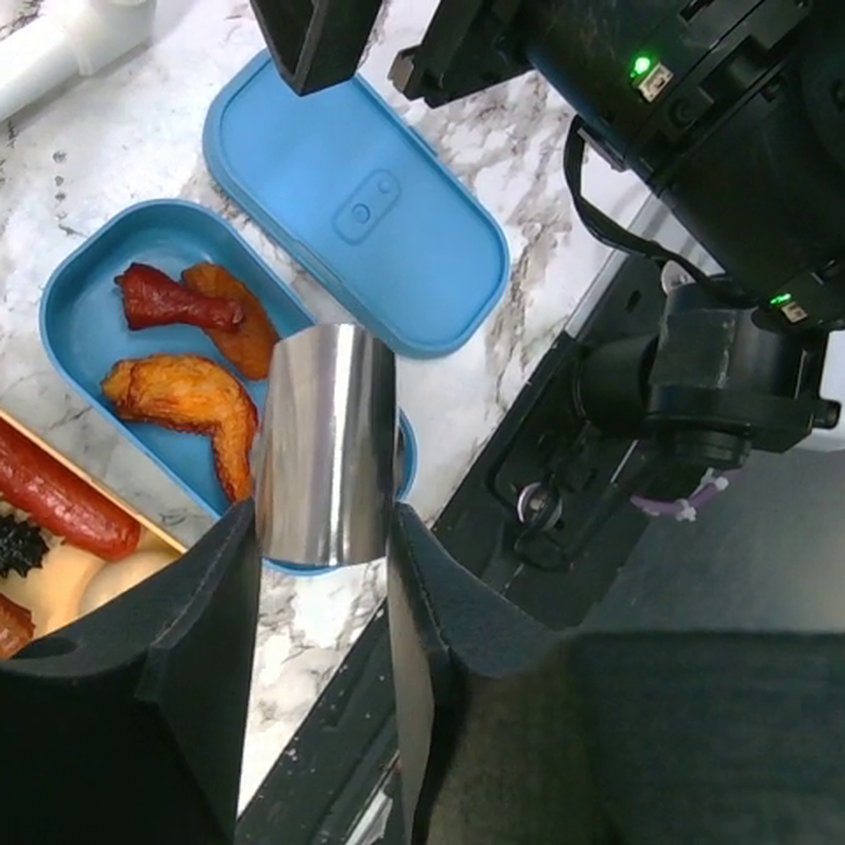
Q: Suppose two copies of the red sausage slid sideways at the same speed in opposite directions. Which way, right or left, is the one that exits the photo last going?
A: right
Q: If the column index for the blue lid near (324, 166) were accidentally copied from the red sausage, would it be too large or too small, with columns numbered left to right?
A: too small
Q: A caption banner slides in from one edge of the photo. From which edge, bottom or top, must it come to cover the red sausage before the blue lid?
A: bottom
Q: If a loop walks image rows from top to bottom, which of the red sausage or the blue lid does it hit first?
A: the blue lid
